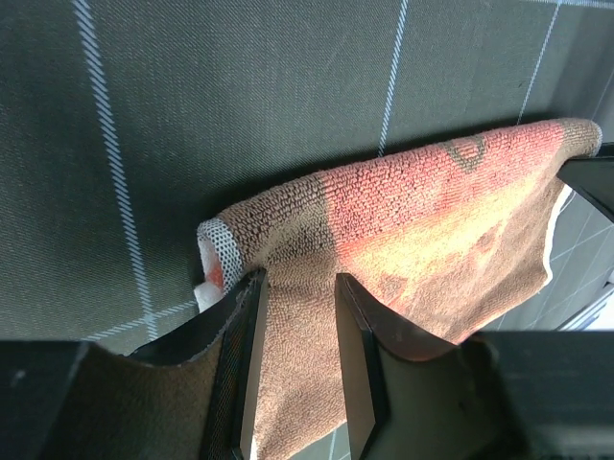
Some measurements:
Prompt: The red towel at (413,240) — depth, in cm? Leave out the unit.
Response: 17.7

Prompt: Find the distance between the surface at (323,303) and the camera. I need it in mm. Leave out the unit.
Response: 163

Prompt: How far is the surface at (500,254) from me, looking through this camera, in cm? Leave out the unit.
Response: 24.3

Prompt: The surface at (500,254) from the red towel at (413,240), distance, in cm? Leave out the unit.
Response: 10.1

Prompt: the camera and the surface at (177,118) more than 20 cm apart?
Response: No

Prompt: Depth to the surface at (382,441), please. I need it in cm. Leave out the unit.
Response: 7.3

